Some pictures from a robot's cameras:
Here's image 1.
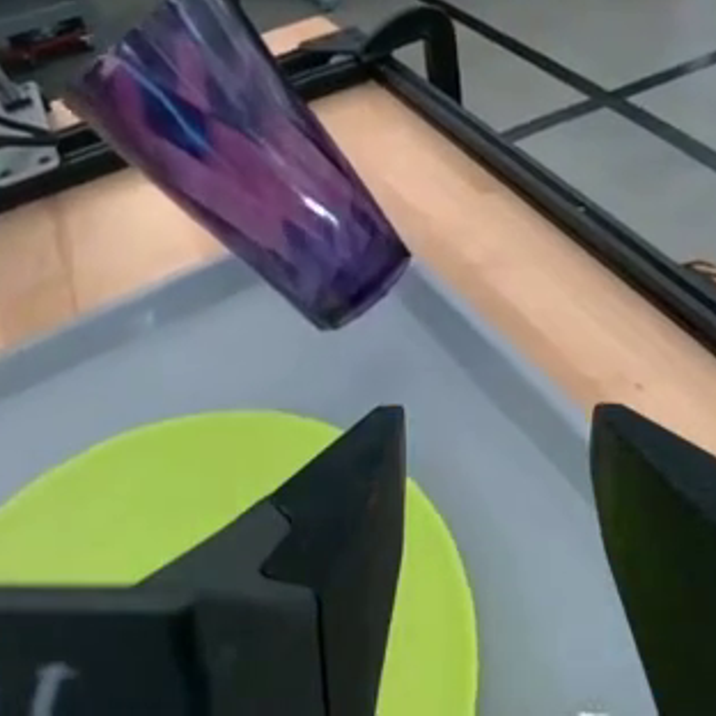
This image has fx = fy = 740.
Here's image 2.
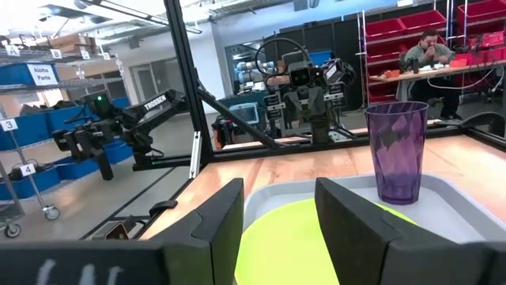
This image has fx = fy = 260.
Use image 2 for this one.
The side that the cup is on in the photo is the right.
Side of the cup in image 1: left.
